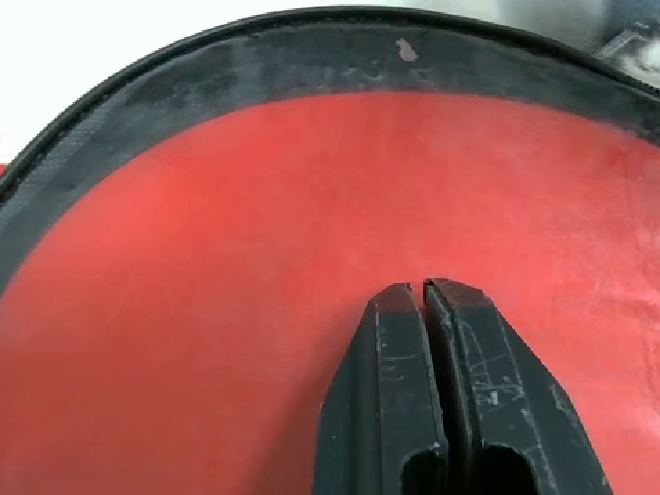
What's the camera's distance to the surface at (321, 49)? -> 132 millimeters
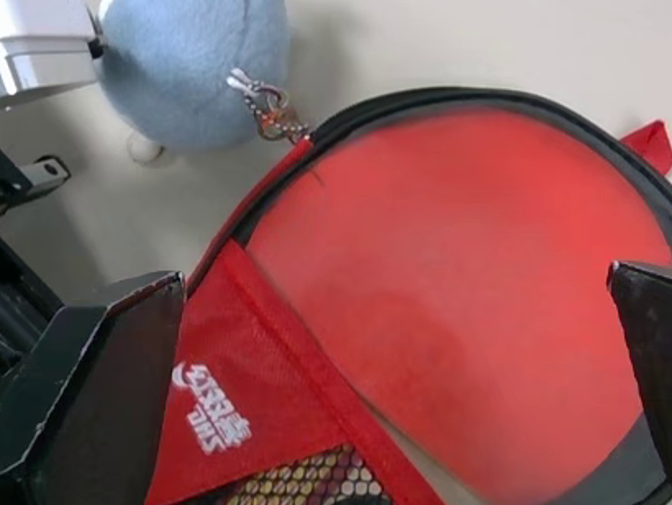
What's the camera's distance to the surface at (71, 18)? -> 165 millimeters
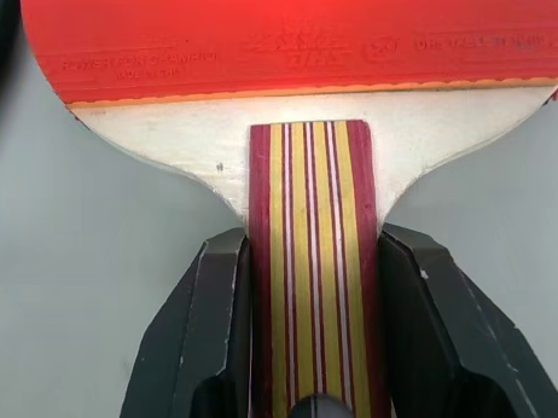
What's the camera's distance to the surface at (454, 97)? -> 99 millimeters
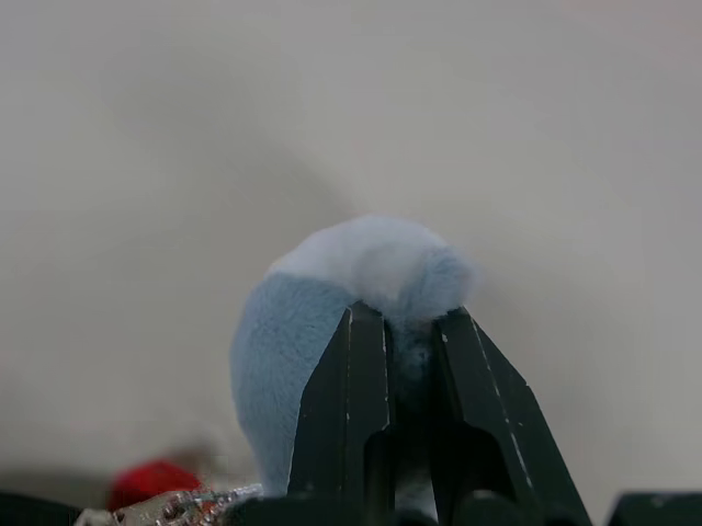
What's the camera's distance to the surface at (265, 464)? -> 97 millimeters
